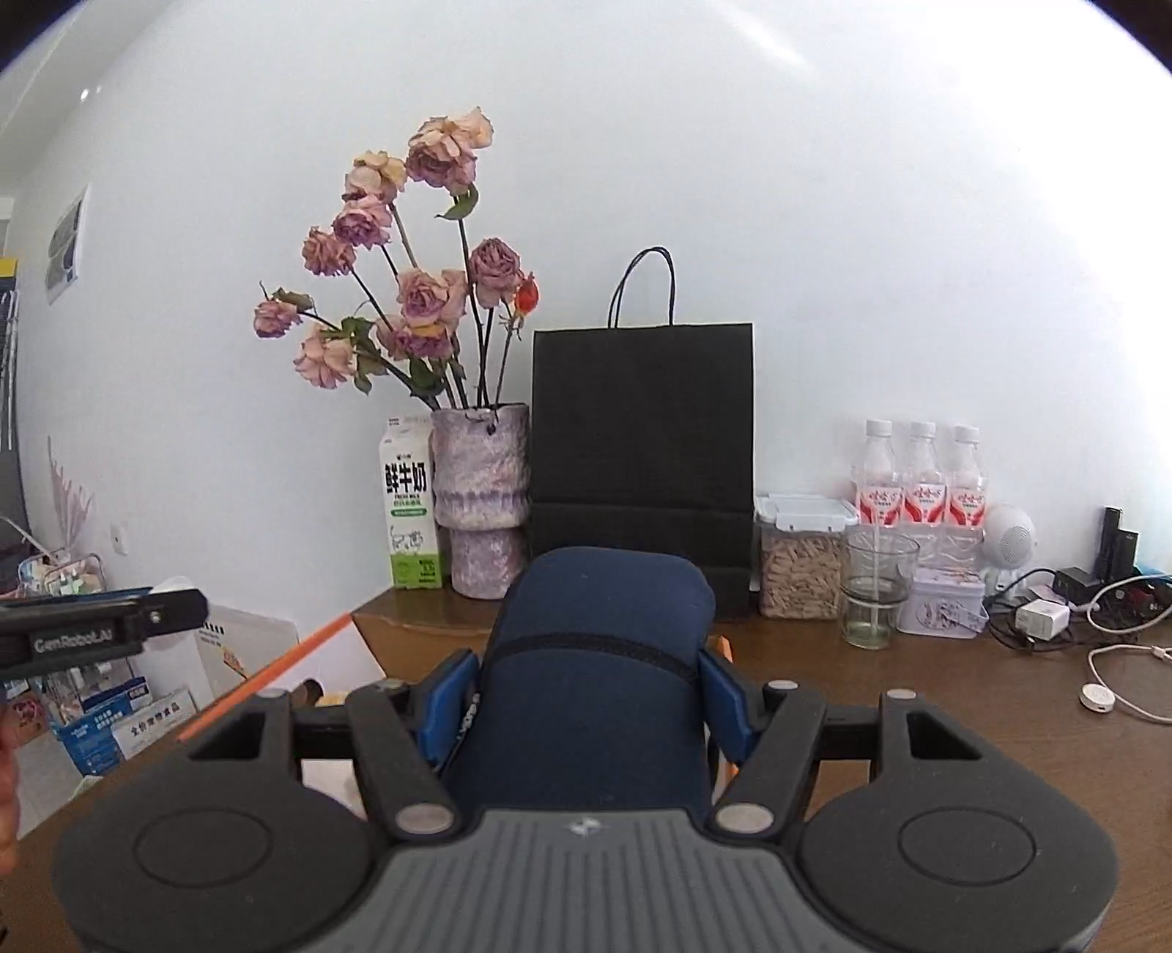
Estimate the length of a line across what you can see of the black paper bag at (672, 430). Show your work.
Real size ≈ 24.6 cm
Endpoints: (532, 427), (753, 432)
Apparent size = √((753 - 532)² + (432 - 427)²) = 221 px
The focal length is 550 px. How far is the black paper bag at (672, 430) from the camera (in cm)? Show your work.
Distance from the camera = focal length · real size / apparent size = 550 · 24.6 / 221 = 61.2 cm
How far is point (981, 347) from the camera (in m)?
0.534
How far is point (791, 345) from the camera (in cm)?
61.0
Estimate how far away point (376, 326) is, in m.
0.637
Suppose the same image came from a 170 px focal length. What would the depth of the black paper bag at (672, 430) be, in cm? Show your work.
Distance from the camera = focal length · real size / apparent size = 170 · 24.6 / 221 = 18.9 cm
